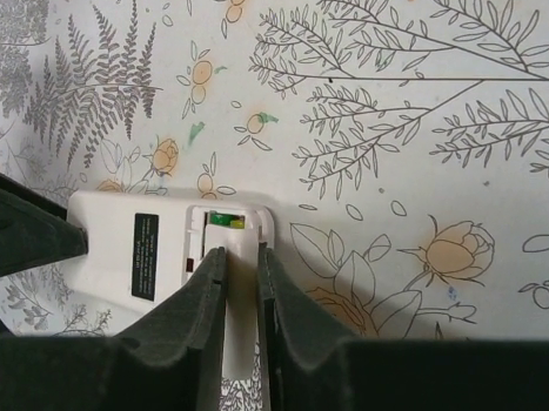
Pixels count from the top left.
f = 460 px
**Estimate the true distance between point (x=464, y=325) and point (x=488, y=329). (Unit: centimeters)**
Straight line: 0.6 centimeters.

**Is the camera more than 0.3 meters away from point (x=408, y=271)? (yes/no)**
No

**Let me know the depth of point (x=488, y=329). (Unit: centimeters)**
Roughly 13.0 centimeters from the viewpoint.

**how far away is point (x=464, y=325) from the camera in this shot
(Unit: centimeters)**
It's about 13.4 centimeters away.

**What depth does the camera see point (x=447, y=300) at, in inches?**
5.4 inches from the camera.

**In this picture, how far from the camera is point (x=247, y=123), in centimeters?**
Close to 18.9 centimeters.

